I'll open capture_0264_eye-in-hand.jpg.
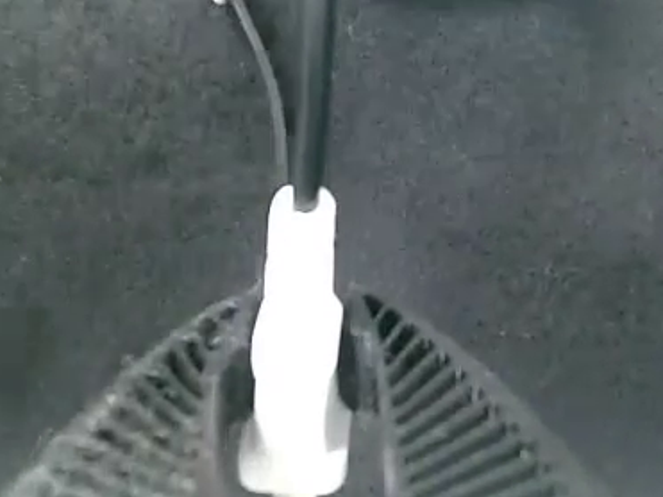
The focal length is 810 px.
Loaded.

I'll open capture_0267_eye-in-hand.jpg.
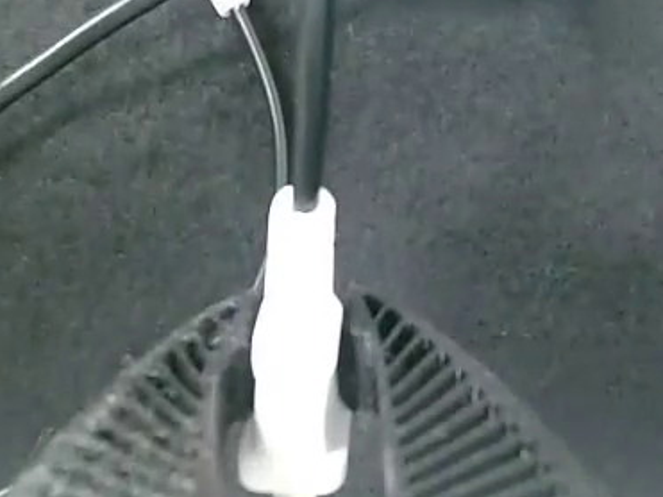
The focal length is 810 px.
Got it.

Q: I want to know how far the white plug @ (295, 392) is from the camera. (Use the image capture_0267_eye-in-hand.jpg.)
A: 12.0cm, roughly.
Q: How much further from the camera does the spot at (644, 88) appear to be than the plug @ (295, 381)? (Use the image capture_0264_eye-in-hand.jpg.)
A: Roughly 4.7cm farther from the camera.
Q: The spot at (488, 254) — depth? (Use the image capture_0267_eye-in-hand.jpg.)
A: Roughly 16.8cm.
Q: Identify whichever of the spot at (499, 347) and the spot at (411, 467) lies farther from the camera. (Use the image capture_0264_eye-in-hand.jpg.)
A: I think the spot at (499, 347).
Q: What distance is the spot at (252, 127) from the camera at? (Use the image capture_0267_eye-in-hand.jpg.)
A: 17.3cm or so.
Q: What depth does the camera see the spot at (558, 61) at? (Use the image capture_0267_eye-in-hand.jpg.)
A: Around 16.8cm.
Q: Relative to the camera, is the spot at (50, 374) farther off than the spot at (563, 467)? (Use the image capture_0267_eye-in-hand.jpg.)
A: Yep.
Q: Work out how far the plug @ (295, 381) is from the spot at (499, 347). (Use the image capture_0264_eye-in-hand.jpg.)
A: My estimate is 6.3cm.
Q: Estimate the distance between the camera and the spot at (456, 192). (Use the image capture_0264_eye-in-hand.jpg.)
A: I'd estimate 16.9cm.
